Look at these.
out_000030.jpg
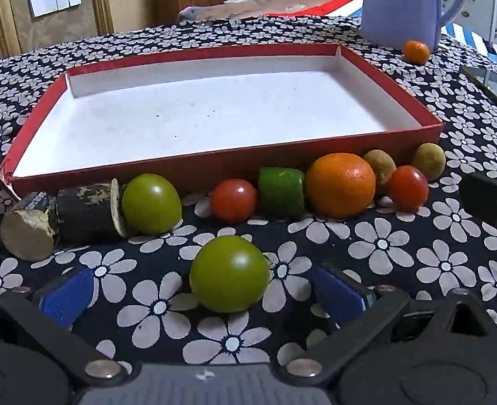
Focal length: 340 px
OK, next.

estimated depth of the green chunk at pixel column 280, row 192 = 195mm.
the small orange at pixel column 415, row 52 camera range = 449mm.
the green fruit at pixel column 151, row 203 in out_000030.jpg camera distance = 183mm.
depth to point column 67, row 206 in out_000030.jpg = 171mm.
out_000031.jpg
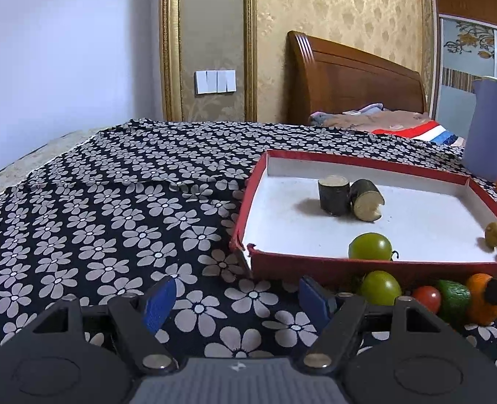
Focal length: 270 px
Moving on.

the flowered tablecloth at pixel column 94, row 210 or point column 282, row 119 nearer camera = The flowered tablecloth at pixel column 94, row 210.
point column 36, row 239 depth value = 227mm.
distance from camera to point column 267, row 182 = 338mm.
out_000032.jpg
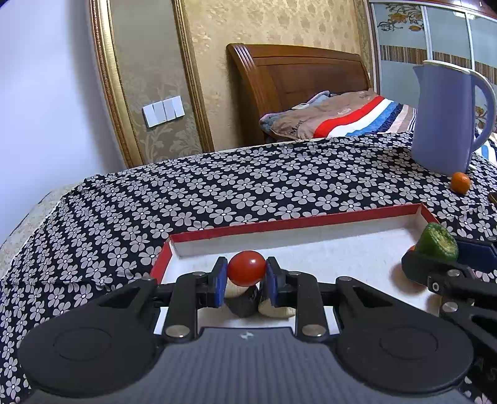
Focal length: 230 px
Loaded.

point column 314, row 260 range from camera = 241mm.
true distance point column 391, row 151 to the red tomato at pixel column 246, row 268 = 491mm.
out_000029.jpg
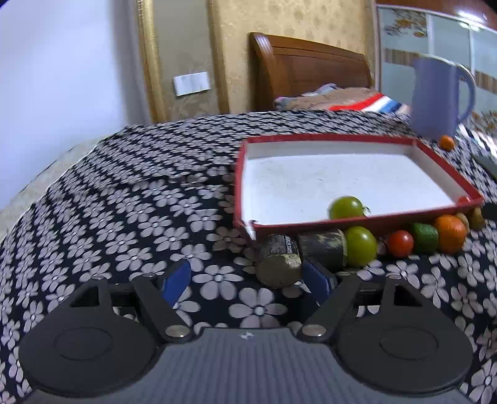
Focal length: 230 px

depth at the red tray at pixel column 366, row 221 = 185mm.
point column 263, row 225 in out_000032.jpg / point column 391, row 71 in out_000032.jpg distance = 3606mm.
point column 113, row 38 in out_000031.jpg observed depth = 768mm.
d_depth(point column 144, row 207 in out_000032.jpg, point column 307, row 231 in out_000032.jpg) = 147mm.
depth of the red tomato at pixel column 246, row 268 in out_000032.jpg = 135mm.
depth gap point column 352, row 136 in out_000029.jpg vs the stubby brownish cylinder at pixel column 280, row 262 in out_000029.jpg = 182mm.
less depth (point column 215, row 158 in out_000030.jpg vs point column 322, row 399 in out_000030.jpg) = Point column 322, row 399 in out_000030.jpg.
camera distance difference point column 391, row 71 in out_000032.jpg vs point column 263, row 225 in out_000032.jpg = 2188mm.
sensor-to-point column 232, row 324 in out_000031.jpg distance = 154mm.
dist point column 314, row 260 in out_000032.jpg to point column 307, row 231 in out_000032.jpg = 34mm.
